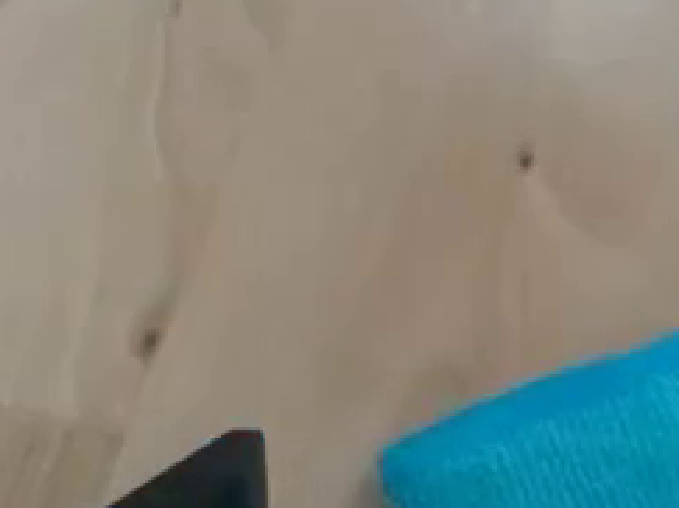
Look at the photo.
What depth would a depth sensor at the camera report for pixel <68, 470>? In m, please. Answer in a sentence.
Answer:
In this image, the depth of pixel <68, 470> is roughly 0.120 meters.
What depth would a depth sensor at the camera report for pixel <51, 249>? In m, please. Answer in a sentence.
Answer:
In this image, the depth of pixel <51, 249> is roughly 0.139 meters.
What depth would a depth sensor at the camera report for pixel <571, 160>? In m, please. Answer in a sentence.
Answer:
In this image, the depth of pixel <571, 160> is roughly 0.169 meters.
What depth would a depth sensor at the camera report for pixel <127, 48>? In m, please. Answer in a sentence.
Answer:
In this image, the depth of pixel <127, 48> is roughly 0.163 meters.
